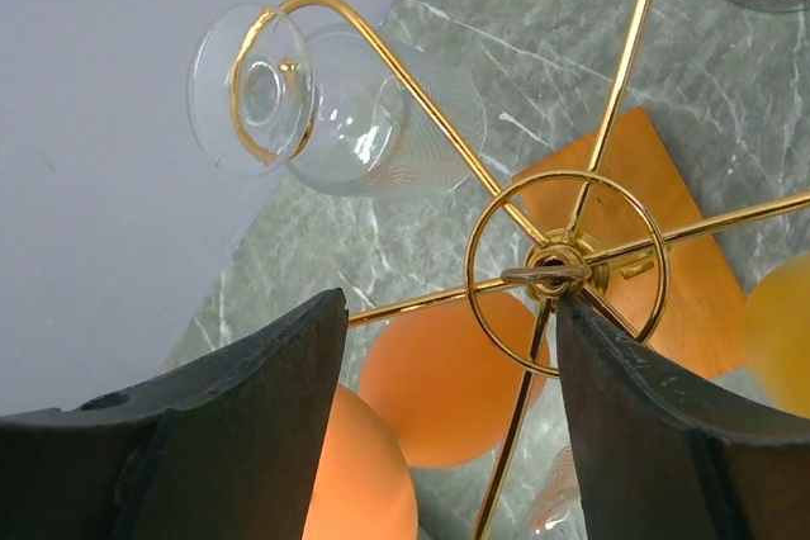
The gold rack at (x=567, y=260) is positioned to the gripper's right.
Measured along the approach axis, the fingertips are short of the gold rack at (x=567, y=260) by 0.7 cm.
